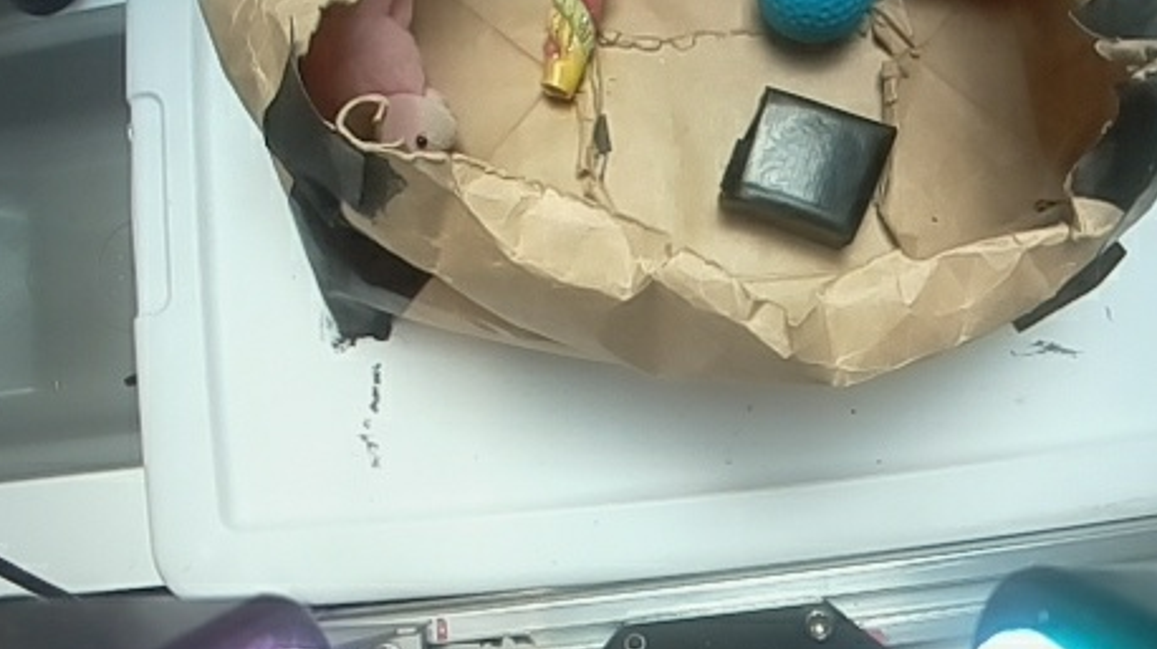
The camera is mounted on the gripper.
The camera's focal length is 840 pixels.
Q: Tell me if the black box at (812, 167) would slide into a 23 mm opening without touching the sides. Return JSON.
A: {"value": false}
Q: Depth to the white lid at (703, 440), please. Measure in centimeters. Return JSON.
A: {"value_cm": 28.9}
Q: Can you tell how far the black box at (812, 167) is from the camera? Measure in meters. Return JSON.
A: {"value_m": 0.276}
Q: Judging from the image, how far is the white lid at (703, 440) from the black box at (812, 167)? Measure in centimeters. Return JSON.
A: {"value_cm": 9.9}
